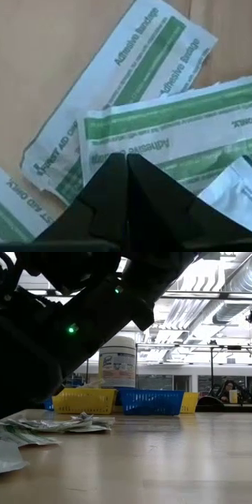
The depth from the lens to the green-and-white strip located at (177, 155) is 10.9 cm.
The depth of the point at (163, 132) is 11.1 cm.
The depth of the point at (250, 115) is 11.8 cm.
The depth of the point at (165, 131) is 11.1 cm.
